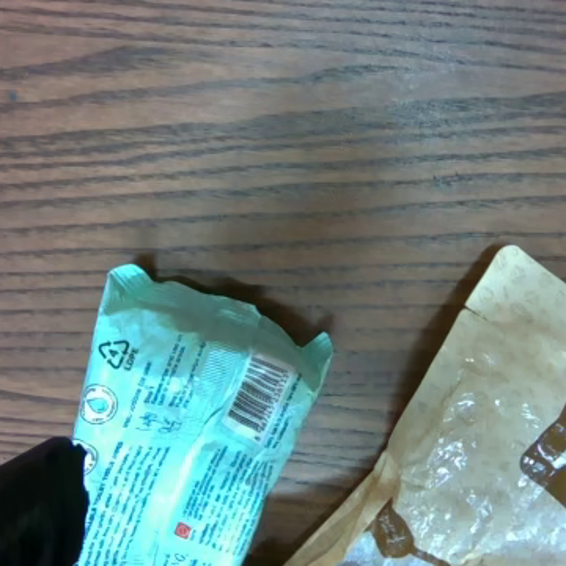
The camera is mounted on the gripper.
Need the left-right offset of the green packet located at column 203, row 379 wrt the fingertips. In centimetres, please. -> Left by 4.8cm.
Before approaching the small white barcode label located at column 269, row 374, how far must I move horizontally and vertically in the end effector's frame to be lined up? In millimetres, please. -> Left by 27mm and down by 27mm.
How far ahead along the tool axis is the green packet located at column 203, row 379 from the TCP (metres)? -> 0.066m.
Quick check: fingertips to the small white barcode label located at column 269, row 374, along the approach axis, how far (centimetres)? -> 6.8cm.
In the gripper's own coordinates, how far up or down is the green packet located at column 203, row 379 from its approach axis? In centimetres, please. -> Down by 2.7cm.
